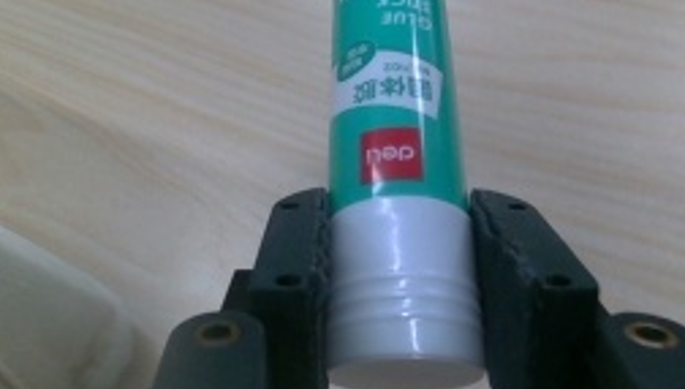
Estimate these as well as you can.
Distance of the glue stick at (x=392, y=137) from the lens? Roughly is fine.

About 0.09 m.

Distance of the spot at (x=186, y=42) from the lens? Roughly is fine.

About 0.24 m.

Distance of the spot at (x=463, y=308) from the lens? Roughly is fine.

About 0.08 m.

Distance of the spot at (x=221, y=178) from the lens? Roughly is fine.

About 0.20 m.

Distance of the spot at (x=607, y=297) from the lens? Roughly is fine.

About 0.16 m.

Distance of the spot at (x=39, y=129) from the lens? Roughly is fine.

About 0.22 m.

